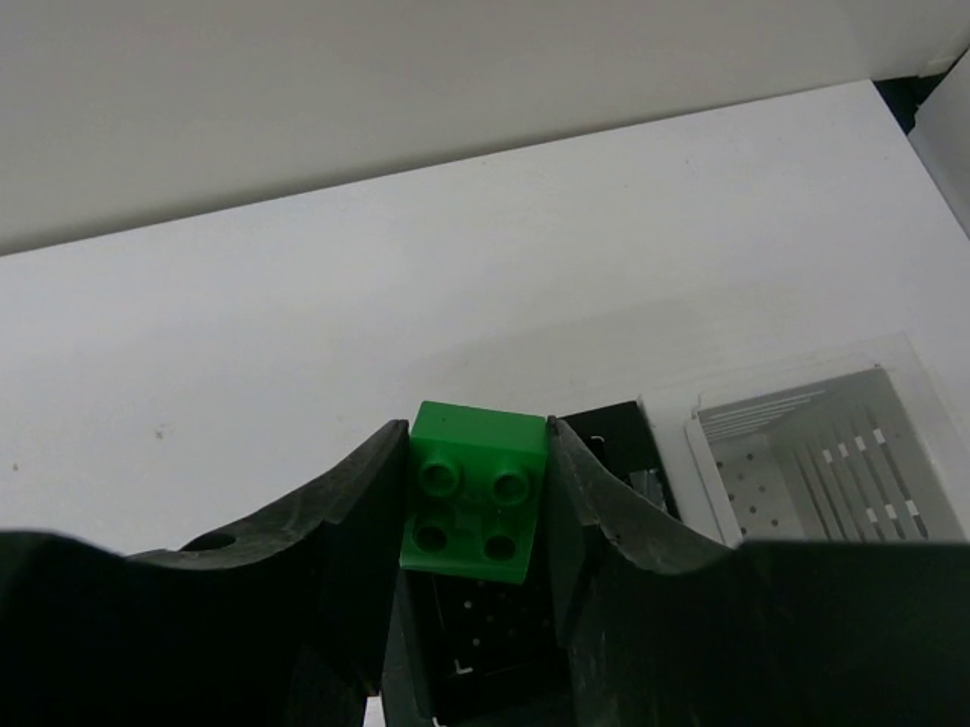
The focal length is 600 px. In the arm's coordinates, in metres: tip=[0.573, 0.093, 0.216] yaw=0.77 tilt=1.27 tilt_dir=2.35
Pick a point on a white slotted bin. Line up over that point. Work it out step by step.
White slotted bin: pixel (826, 462)
Where the gripper would land: (475, 435)
Gap right in the image ~ 0.150 m
Gap up in the image ~ 0.022 m (measured in the arm's xy plane; from this camera angle, the point appears below the landing spot)
Image right, in the arm's axes = (cos(yaw), sin(yaw)) = (cos(0.77), sin(0.77)) = (0.718, 0.696)
Image up, in the arm's axes = (-sin(yaw), cos(yaw)) = (-0.696, 0.718)
Move = gap right * image right + gap up * image up = 0.150 * (0.718, 0.696) + 0.022 * (-0.696, 0.718) = (0.092, 0.120) m
New position = tip + move = (0.573, 0.093) + (0.092, 0.120) = (0.665, 0.213) m
Distance to move = sqrt(0.092**2 + 0.120**2) = 0.151 m
Lined up to begin with (within 0.02 m)? 0.151 >= 0.02, so no
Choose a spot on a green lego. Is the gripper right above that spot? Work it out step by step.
Green lego: pixel (473, 488)
Where the gripper would land: (475, 435)
Gap right in the image ~ 0.001 m
Gap up in the image ~ -0.015 m
Image right, in the arm's axes = (cos(yaw), sin(yaw)) = (cos(0.77), sin(0.77)) = (0.718, 0.696)
Image up, in the arm's axes = (-sin(yaw), cos(yaw)) = (-0.696, 0.718)
Move = gap right * image right + gap up * image up = 0.001 * (0.718, 0.696) + (-0.015) * (-0.696, 0.718) = (0.011, -0.010) m
New position = tip + move = (0.573, 0.093) + (0.011, -0.010) = (0.584, 0.083) m
Distance to move = sqrt(0.011**2 + (-0.010)**2) = 0.015 m
Lined up (within 0.02 m)? 0.015 < 0.02, so yes
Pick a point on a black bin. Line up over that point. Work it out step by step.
Black bin: pixel (500, 636)
Where the gripper would land: (475, 435)
Gap right in the image ~ 0.004 m
Gap up in the image ~ -0.049 m
Image right, in the arm's axes = (cos(yaw), sin(yaw)) = (cos(0.77), sin(0.77)) = (0.718, 0.696)
Image up, in the arm's axes = (-sin(yaw), cos(yaw)) = (-0.696, 0.718)
Move = gap right * image right + gap up * image up = 0.004 * (0.718, 0.696) + (-0.049) * (-0.696, 0.718) = (0.037, -0.032) m
New position = tip + move = (0.573, 0.093) + (0.037, -0.032) = (0.610, 0.061) m
Distance to move = sqrt(0.037**2 + (-0.032)**2) = 0.049 m
Lined up to begin with (within 0.02 m)? 0.049 >= 0.02, so no
